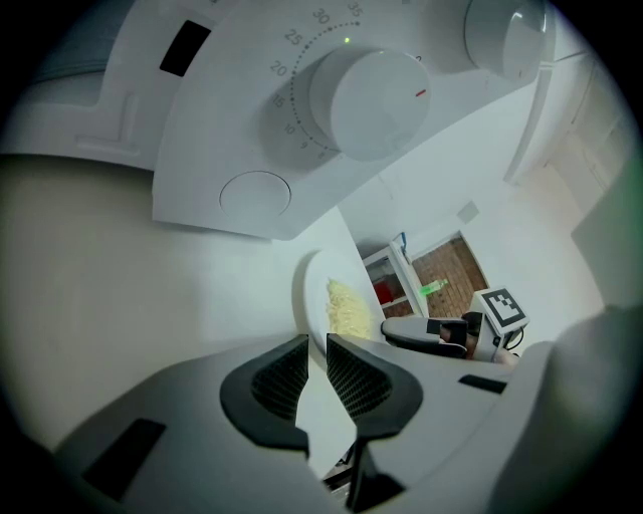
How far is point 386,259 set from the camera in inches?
44.57

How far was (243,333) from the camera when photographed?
0.079 meters

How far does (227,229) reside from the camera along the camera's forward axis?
3.47 inches

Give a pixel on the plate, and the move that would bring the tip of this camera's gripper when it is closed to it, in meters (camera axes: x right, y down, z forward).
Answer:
[313, 292], offset (-0.016, -0.025, 0.028)

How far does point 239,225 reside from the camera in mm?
90

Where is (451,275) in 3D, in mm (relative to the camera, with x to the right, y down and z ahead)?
(1501, 159, 1456)

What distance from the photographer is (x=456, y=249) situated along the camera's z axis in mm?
1441

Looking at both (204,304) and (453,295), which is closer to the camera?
(204,304)

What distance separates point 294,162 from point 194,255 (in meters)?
0.078

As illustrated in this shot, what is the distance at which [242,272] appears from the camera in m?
0.097

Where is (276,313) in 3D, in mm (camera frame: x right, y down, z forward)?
(-32, 37, 103)

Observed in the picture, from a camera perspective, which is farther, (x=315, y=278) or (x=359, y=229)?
(x=359, y=229)

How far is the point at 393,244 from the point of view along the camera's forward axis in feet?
3.307

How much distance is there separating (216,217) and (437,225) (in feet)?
6.307

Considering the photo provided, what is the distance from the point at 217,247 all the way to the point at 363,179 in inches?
4.08

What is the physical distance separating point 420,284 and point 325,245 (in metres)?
1.749

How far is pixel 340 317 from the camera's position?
15.3 cm

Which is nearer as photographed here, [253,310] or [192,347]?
[192,347]
